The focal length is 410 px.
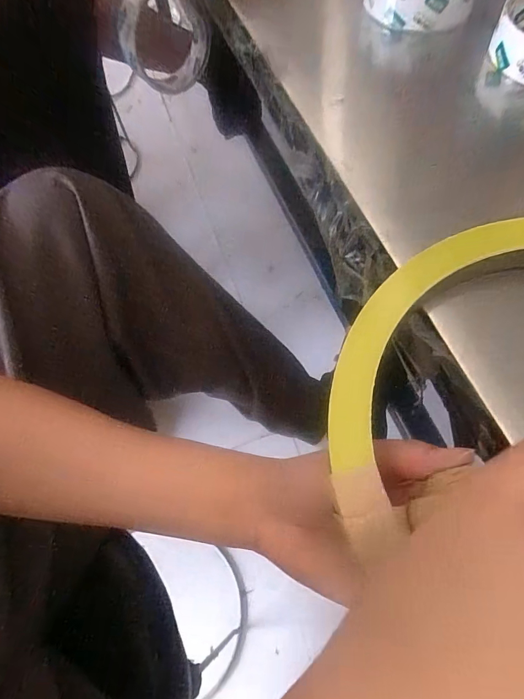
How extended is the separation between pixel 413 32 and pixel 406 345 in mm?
279

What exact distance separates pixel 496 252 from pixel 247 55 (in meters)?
0.321

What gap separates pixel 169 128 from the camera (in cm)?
145.9

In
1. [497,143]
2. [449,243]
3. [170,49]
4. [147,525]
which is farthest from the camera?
[170,49]

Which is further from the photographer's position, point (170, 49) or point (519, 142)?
point (170, 49)

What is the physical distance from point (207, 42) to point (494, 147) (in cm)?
29.5

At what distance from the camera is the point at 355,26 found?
0.379m

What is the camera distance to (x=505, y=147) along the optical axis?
1.110 feet

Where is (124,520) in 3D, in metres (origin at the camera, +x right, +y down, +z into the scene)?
(-0.079, 0.101, 0.233)

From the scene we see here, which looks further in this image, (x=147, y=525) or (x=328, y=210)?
(x=328, y=210)

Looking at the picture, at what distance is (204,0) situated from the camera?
0.407m

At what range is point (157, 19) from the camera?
46.1 centimetres

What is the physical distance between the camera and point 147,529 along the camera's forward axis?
0.772ft

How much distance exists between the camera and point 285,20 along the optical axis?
59.1 cm

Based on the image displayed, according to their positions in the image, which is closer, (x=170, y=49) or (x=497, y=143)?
(x=497, y=143)

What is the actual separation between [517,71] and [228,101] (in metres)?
0.479

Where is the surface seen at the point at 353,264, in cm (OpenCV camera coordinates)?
(6.8, -6.0, 30.4)

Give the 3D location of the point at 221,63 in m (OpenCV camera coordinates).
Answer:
(-0.050, -0.371, 0.585)

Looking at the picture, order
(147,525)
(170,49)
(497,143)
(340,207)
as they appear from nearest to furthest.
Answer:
(147,525) < (340,207) < (497,143) < (170,49)

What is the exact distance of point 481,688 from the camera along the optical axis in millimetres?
102

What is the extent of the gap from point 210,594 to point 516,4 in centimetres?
101.2

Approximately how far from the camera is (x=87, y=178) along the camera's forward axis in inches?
15.71

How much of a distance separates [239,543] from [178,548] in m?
0.770
